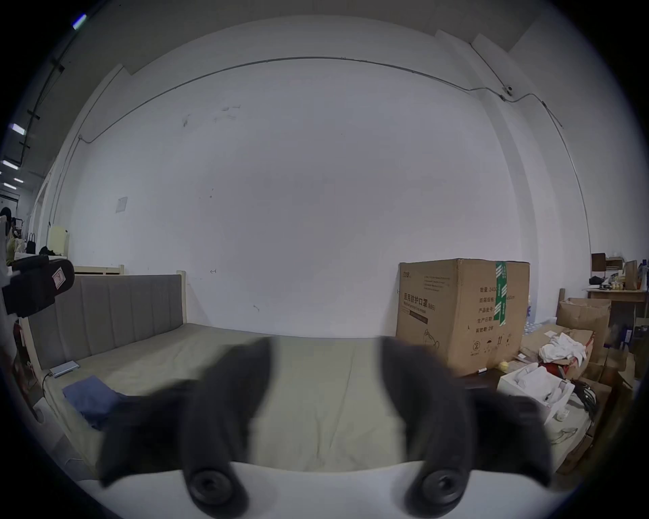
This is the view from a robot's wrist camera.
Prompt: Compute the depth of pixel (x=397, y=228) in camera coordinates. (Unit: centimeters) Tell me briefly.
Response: Along the camera's viewing axis, pixel (x=397, y=228) is 120.6 cm out.

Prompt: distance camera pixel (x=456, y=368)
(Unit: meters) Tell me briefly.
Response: The camera sees pixel (x=456, y=368) at a depth of 0.568 m.

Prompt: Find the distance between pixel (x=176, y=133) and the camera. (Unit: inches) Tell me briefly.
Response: Measured from the camera, pixel (x=176, y=133) is 48.7 in away.

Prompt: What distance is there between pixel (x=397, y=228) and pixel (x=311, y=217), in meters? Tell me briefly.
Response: Straight-line distance, pixel (x=397, y=228) to pixel (x=311, y=217): 0.571 m.

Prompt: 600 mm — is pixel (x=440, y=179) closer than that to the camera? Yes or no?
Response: No

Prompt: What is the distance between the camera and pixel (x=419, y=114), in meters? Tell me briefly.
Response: Pixel (x=419, y=114) lies at roughly 1.252 m from the camera.

